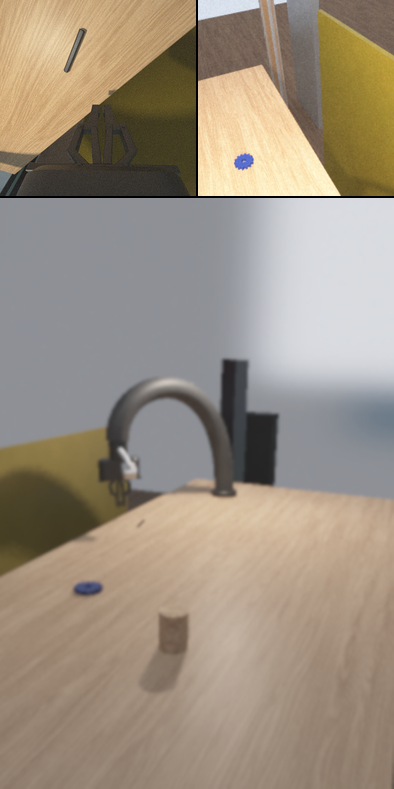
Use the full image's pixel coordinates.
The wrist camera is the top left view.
[request] How far must I translate sideways so my jaws align with the driver bit located at <74, 50>? Report lengths in metres.
[reply] left by 0.037
[request] The driver bit located at <74, 50>: how far in front of the fingers, along the direction the hand points? Report lengths in metres.
[reply] 0.036
